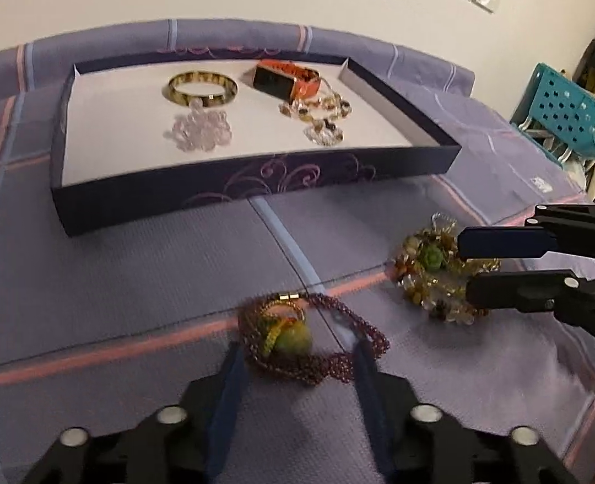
The surface at [36, 140] and the surface at [130, 145] are 82 mm apart.
The surface at [355, 67] is at a depth of 350 mm.
The surface at [355, 67] and the surface at [568, 272] sit about 321 mm from each other.
In terms of distance to the camera, between the surface at [568, 272] and the surface at [130, 145] the larger belongs to the surface at [130, 145].
The distance from the camera to the surface at [297, 18] is 377 mm.
Of the surface at [168, 177] and the surface at [122, 164], the camera is farther from the surface at [122, 164].
From the viewpoint of this photo, the surface at [36, 140] is 187 mm away.
